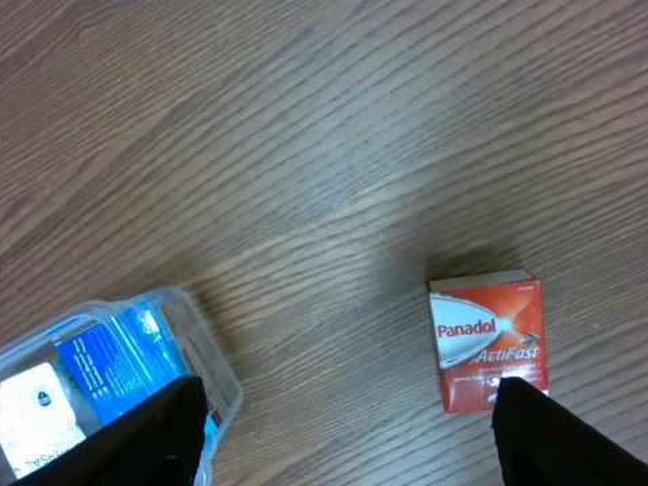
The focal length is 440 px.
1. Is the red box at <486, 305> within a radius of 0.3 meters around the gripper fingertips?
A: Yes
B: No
A
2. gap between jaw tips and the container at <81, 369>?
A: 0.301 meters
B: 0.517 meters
A
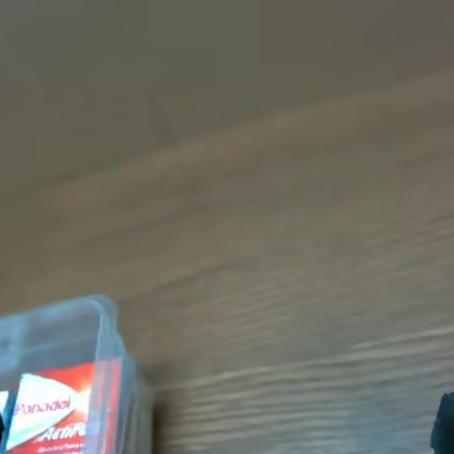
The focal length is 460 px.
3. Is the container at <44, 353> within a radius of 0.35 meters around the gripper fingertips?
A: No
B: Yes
B
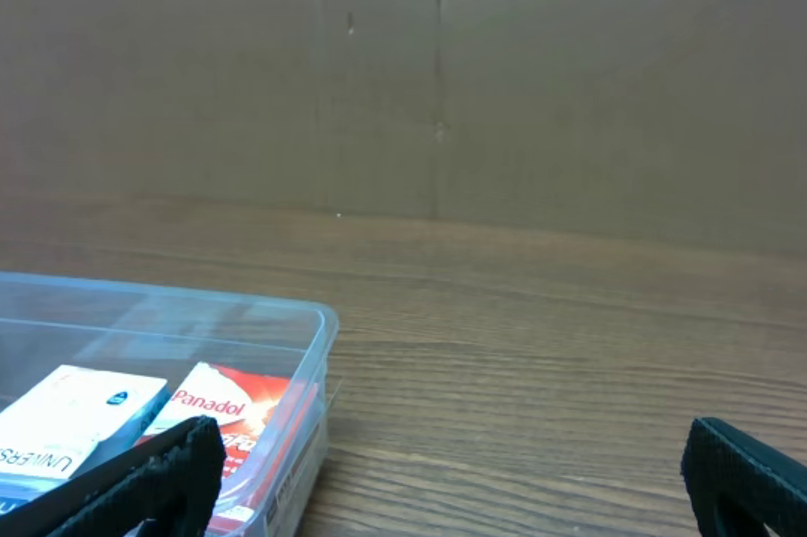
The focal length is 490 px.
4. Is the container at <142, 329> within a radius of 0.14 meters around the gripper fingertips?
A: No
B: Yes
A
